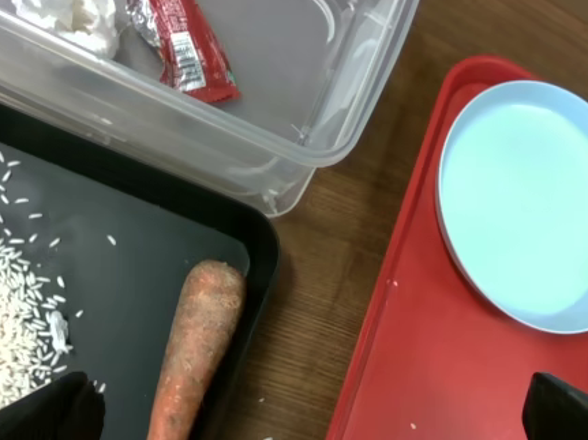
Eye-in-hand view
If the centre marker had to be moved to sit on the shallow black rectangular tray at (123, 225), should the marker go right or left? left
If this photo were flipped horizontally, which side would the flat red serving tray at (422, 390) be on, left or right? left
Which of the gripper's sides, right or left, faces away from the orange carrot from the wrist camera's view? right
